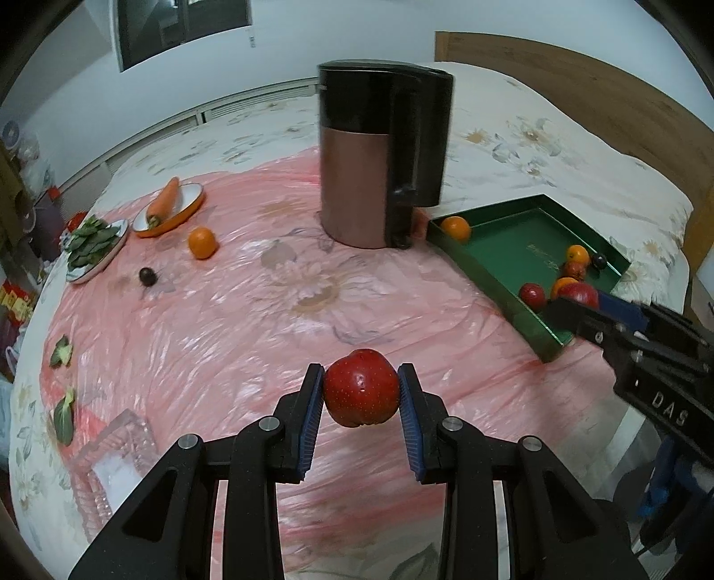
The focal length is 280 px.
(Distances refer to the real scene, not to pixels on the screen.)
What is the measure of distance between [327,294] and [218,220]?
25.9cm

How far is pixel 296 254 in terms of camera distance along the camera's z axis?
33.0cm

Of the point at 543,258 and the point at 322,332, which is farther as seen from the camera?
the point at 543,258

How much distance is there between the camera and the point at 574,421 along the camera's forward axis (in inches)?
6.48

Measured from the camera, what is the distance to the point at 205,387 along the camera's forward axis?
214 mm

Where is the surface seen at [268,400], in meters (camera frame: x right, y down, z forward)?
(-0.072, 0.080, 0.203)

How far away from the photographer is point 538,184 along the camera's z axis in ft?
1.546

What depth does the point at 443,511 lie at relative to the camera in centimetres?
14.3

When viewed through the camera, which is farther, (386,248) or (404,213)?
(386,248)

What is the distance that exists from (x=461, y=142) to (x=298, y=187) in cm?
46.6

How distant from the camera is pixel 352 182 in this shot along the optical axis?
0.974ft

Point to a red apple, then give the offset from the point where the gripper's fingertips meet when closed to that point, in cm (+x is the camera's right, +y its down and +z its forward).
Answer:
(361, 387), offset (0.2, -0.3, -3.2)

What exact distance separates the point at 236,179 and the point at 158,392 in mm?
440

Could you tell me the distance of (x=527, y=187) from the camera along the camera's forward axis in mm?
461

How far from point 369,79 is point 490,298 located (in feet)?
0.835

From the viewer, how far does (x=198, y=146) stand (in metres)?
0.742

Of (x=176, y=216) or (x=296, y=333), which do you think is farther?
(x=176, y=216)

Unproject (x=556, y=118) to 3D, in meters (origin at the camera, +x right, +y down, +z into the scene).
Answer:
(0.650, -0.602, 0.566)
